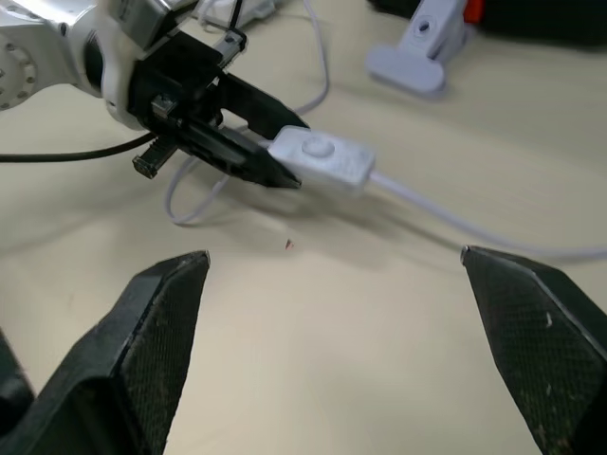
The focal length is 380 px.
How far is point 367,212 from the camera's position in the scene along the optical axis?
9.54 inches

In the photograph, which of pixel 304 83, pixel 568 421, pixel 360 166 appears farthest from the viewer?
pixel 304 83

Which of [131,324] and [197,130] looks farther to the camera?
[197,130]

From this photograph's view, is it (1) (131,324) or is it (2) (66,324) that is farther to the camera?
(2) (66,324)

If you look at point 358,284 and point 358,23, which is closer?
point 358,284

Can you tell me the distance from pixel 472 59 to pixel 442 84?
0.044 m

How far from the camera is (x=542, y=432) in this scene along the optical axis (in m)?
0.069

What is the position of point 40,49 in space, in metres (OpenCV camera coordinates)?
(-0.151, -0.104, 0.215)

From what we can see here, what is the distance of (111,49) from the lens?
0.197 metres

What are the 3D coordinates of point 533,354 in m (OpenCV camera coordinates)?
(0.045, 0.025, 0.072)

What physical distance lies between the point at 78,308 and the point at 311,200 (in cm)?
17.1

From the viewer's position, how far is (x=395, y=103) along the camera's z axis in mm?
296

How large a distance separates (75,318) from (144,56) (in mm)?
170

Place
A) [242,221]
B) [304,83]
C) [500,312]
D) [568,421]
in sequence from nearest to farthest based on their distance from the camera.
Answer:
[568,421] < [500,312] < [242,221] < [304,83]

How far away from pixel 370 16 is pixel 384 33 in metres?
0.034

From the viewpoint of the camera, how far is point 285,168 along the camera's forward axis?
0.206m

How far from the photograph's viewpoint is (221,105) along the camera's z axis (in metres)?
0.250

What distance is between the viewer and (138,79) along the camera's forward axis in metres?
0.209

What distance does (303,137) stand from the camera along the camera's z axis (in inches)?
8.07

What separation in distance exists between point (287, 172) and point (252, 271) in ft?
0.227

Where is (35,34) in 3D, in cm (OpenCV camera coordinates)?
(-15.0, -11.0, 21.1)

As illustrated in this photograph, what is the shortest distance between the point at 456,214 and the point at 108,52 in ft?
0.713

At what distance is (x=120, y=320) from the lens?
65 mm
